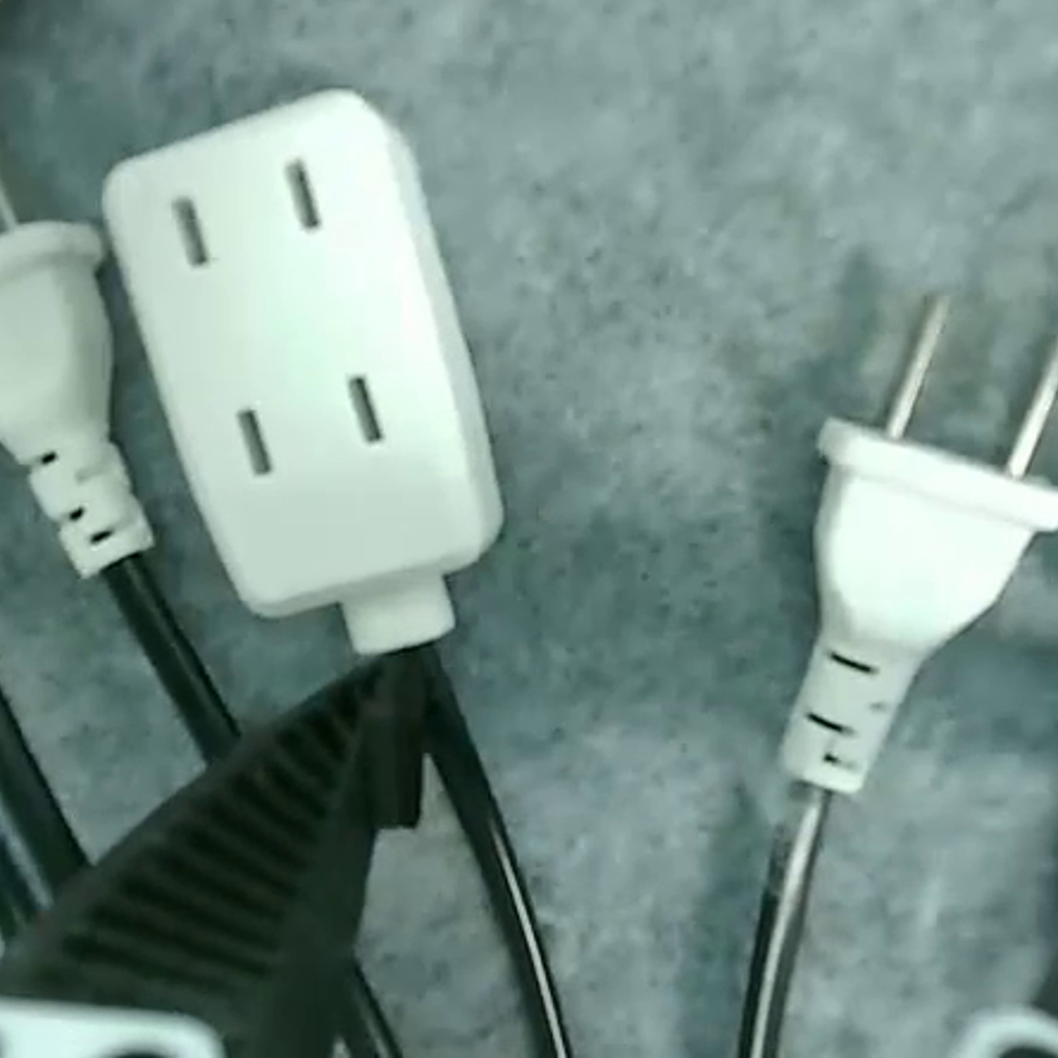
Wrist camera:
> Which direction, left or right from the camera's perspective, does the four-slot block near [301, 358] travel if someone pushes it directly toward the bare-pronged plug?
Right
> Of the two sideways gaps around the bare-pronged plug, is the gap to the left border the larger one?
Yes
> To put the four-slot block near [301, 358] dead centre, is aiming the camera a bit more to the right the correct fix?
No
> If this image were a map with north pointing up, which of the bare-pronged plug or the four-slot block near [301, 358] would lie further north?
The four-slot block
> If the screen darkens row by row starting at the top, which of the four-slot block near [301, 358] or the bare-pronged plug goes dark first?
The four-slot block
